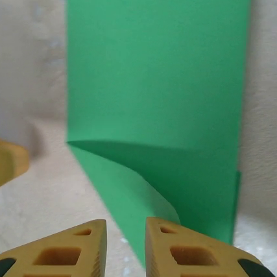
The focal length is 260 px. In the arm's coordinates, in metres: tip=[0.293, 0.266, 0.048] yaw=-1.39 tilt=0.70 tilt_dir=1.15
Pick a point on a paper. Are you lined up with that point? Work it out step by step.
Paper: at (159, 68)
Going straight down, the gripper lands at: (167, 203)
Error right in the image ≈ -0.004 m
Error up in the image ≈ 0.063 m
Image right, in the arm's axes = (cos(yaw), sin(yaw)) = (cos(-1.39), sin(-1.39)) = (0.180, -0.984)
Image up, in the arm's axes = (-sin(yaw), cos(yaw)) = (0.984, 0.180)
Move = error right * image right + error up * image up = -0.004 * (0.180, -0.984) + 0.063 * (0.984, 0.180) = (0.061, 0.015) m
New position = tip + move = (0.293, 0.266) + (0.061, 0.015) = (0.354, 0.281) m
Length of the move = sqrt(0.061^2 + 0.015^2) = 0.063 m
Lined up (within 0.02 m)? 0.063 >= 0.02, so no
